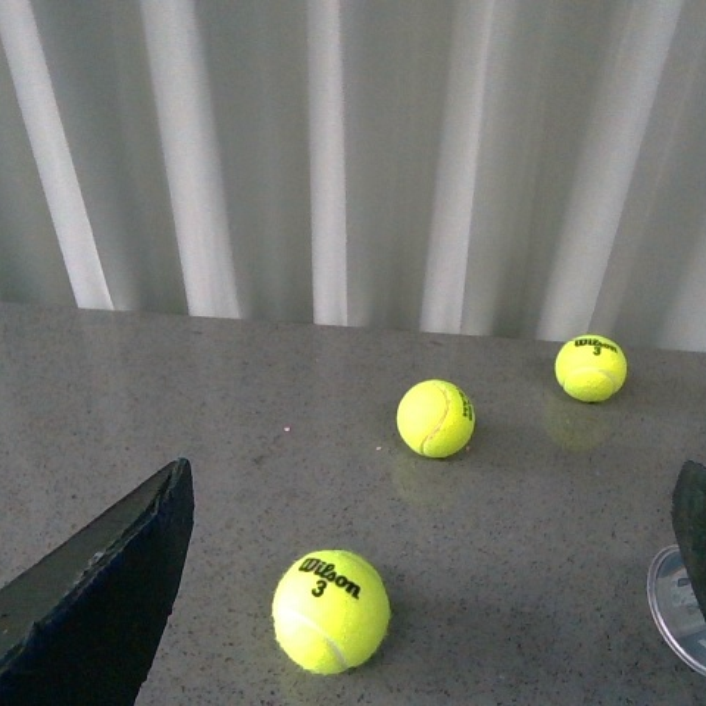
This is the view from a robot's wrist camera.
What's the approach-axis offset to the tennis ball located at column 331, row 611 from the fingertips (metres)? Roughly 0.132 m ahead of the tips.
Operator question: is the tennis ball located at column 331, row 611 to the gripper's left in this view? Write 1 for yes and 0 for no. 1
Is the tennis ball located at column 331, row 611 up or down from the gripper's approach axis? It's down.
